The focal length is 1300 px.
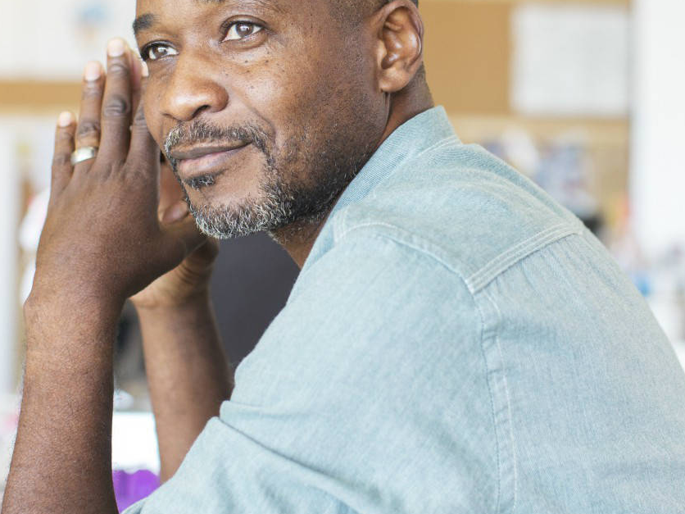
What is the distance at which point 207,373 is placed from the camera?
120cm

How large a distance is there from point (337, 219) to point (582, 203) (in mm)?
6249

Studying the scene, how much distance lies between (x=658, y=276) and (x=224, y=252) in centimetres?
245

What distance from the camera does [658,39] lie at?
4.74 metres

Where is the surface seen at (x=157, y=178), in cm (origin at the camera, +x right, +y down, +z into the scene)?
(-14, -6, 99)

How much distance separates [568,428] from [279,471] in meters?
0.17

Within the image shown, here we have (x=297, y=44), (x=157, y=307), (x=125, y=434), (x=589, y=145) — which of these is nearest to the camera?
(x=297, y=44)

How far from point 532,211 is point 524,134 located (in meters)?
6.53

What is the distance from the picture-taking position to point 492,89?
23.8 feet

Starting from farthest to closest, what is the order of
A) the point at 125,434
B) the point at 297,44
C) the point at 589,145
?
the point at 589,145 → the point at 125,434 → the point at 297,44

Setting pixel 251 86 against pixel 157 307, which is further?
pixel 157 307

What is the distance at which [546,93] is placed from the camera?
23.7 feet

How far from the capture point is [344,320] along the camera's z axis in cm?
72

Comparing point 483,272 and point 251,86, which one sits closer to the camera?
point 483,272

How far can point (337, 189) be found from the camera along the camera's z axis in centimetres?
94

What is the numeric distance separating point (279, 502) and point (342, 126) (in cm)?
31

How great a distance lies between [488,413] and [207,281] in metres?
0.52

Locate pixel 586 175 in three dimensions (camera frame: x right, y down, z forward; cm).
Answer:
(136, -46, 719)

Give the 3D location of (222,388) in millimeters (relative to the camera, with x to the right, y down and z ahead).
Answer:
(-111, 122, 1204)

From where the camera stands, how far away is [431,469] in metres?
0.70

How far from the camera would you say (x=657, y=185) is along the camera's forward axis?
15.6 feet

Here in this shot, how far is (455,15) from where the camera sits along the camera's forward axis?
7263 millimetres
